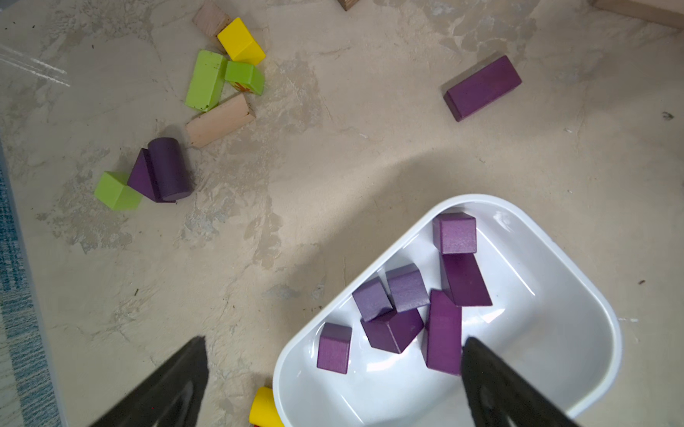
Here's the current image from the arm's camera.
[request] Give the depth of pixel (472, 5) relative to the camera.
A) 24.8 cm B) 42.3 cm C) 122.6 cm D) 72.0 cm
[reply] A) 24.8 cm
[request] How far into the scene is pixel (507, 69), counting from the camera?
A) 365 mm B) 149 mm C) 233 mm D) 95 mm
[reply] C) 233 mm
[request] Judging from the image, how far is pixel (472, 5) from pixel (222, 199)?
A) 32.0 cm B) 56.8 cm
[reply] A) 32.0 cm
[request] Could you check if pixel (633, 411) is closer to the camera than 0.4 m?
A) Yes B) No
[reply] A) Yes
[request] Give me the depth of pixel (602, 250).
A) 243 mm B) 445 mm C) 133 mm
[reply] A) 243 mm
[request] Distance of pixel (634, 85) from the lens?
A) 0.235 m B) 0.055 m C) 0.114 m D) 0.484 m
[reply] A) 0.235 m
